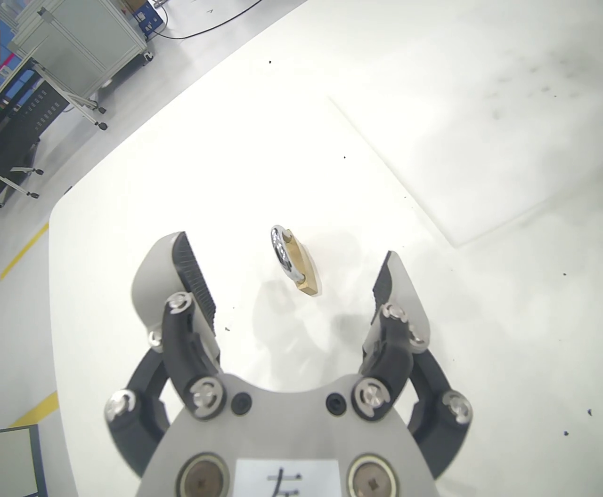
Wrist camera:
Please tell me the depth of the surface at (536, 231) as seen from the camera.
5.5 inches.
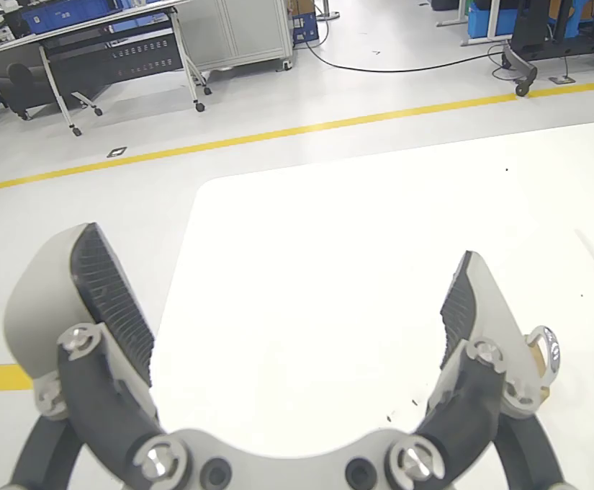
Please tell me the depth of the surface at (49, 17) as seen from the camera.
86.5 inches.
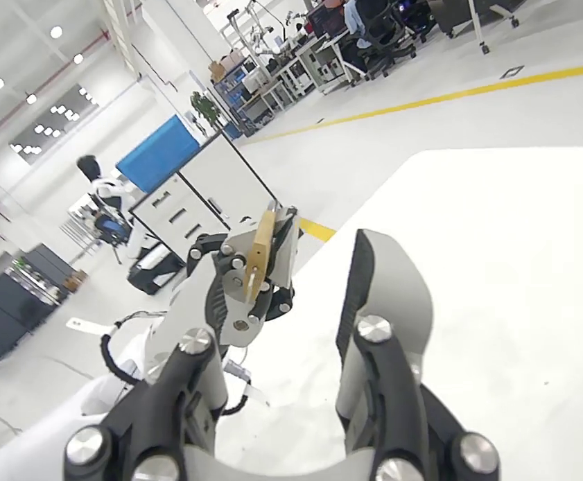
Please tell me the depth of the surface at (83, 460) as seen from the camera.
2.7 inches.
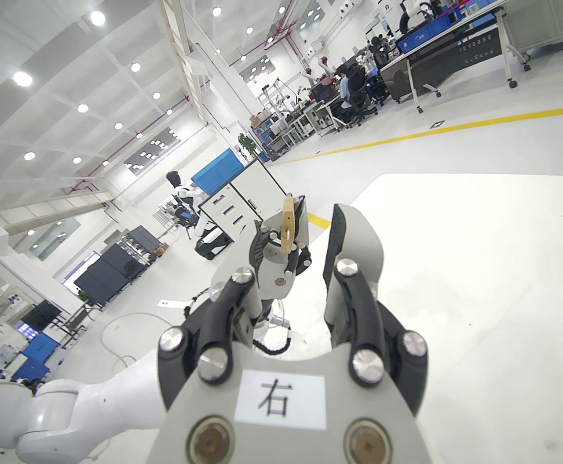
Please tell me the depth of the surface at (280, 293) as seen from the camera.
8.6 inches.
